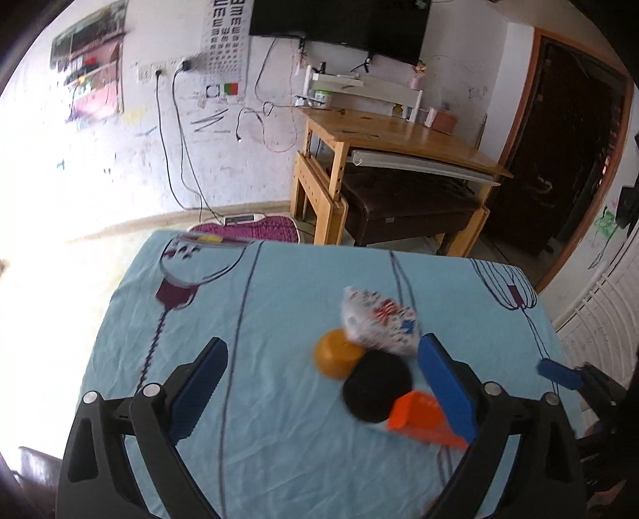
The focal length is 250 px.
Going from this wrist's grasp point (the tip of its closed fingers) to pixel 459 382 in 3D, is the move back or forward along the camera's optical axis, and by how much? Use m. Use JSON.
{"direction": "back", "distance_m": 0.060}

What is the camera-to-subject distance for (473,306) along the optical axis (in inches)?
9.97

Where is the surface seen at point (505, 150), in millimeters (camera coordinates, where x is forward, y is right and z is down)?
(1319, 1428, -938)

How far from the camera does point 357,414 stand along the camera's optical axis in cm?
15.3

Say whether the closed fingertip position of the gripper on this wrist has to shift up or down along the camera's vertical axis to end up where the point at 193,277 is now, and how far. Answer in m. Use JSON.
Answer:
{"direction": "up", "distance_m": 0.029}

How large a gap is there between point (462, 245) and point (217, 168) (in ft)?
5.178

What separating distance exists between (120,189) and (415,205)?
167.9 cm

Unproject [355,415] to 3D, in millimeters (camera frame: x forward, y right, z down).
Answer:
(154, 25, 103)

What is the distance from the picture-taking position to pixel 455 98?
122.7 centimetres

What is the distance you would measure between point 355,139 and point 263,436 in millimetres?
812

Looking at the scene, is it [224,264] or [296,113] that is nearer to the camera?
[224,264]

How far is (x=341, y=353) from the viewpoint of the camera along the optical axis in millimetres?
175

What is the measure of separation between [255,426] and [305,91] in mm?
1374

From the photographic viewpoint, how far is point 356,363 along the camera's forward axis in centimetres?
17.3

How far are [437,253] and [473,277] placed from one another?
1360 mm

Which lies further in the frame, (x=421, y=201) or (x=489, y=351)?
(x=421, y=201)

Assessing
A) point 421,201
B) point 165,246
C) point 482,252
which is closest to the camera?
point 165,246

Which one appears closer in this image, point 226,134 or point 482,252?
point 226,134

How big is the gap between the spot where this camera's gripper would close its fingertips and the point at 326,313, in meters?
0.092

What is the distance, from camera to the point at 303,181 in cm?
122.8

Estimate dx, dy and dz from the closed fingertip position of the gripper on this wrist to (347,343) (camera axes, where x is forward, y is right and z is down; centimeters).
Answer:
(4.9, 2.0, 1.9)

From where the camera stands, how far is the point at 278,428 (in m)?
0.147

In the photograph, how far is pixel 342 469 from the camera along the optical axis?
0.130 metres

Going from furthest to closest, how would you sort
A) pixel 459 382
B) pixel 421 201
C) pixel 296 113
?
pixel 296 113
pixel 421 201
pixel 459 382

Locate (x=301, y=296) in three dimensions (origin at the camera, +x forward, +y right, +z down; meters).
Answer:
(0.231, -0.018, 0.023)

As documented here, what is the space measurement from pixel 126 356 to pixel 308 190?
1100 millimetres

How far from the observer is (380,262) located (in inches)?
10.99
